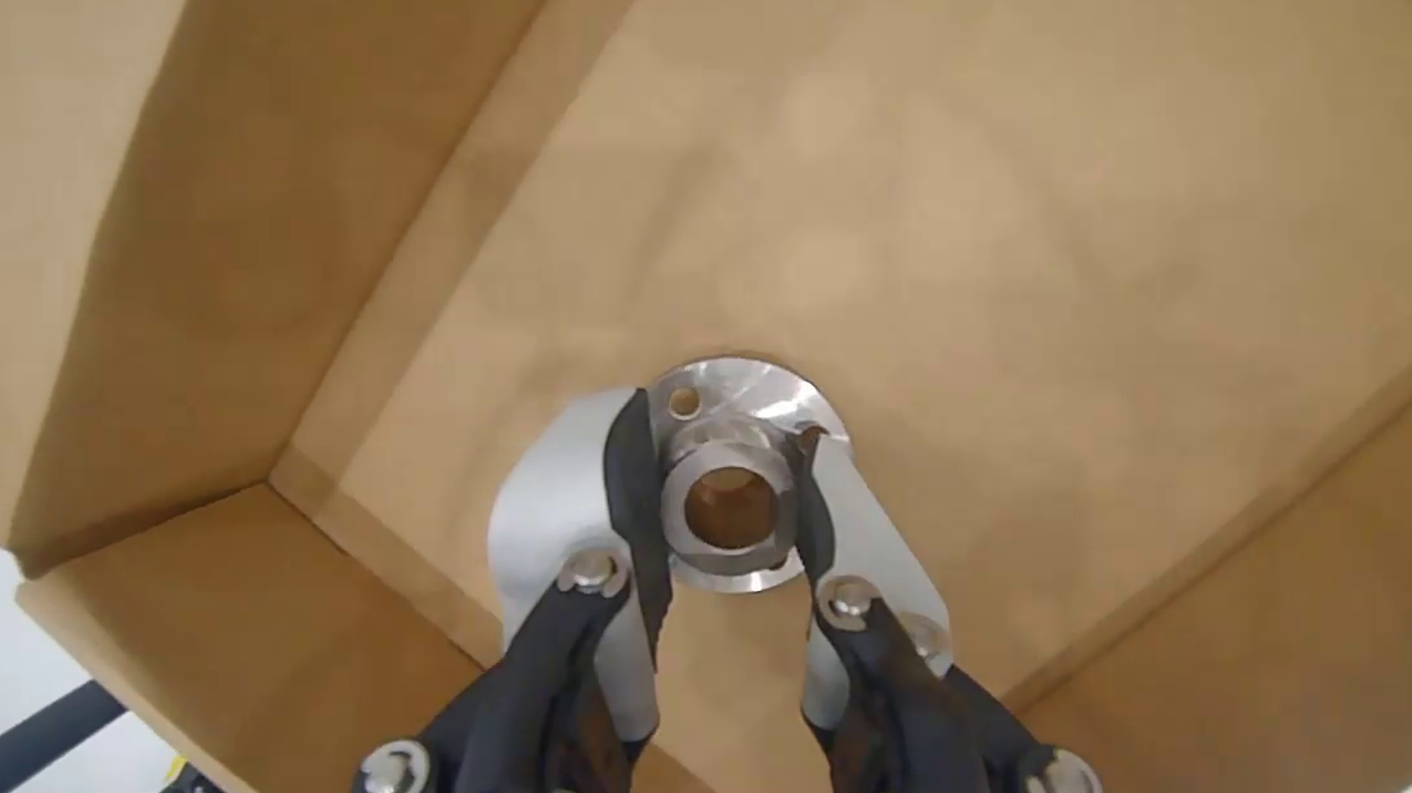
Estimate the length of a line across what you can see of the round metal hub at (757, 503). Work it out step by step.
True size ~ 5.3 cm
Endpoints: (742, 358), (767, 587)
Size in the image = sqrt((767 - 742)**2 + (587 - 358)**2) = 230 px
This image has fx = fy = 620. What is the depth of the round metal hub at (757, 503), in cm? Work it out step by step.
Distance = focal length * true size / size in the image = 620 * 5.3 / 230 = 14.3 cm
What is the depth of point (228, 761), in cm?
11.3
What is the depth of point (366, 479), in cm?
16.7
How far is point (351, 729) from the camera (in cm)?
13.4
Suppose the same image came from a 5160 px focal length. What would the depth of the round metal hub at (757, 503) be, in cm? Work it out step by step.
Distance = focal length * true size / size in the image = 5160 * 5.3 / 230 = 118.9 cm
